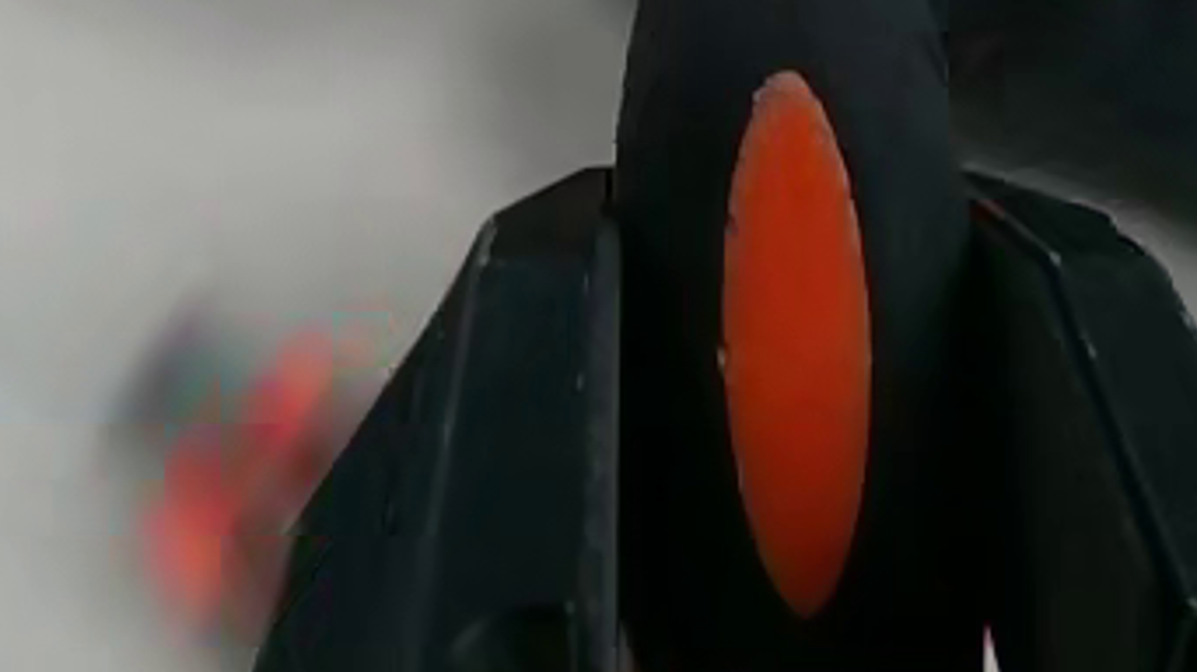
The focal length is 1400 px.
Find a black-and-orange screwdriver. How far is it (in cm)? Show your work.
Location: (789, 187)
Opposite edges: (628, 87), (943, 76)
Size in the image = √((943 - 628)² + (87 - 76)²) = 315 px
Actual size ≈ 1.9 cm
Distance from the camera = focal length × actual size / size in the image = 1400 × 1.9 / 315 = 8.4 cm
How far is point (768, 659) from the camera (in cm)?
7.6
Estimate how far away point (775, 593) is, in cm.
7.5
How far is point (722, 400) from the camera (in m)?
0.076
